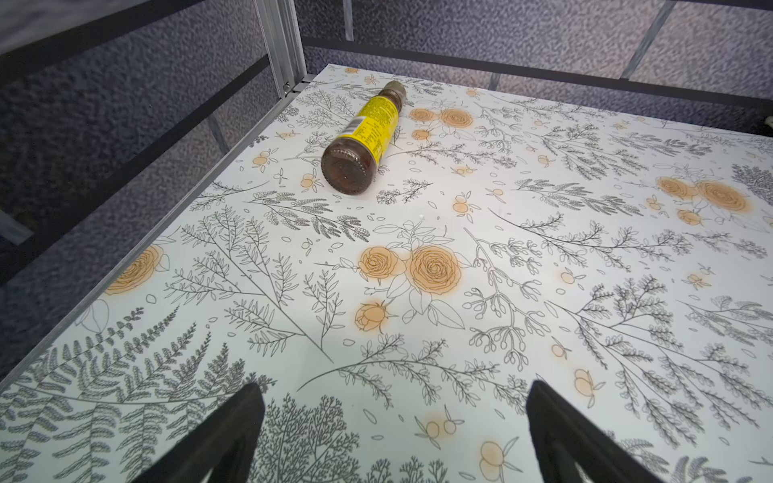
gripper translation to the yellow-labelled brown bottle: Left by 2.8 cm, up by 5.0 cm and forward by 15.0 cm
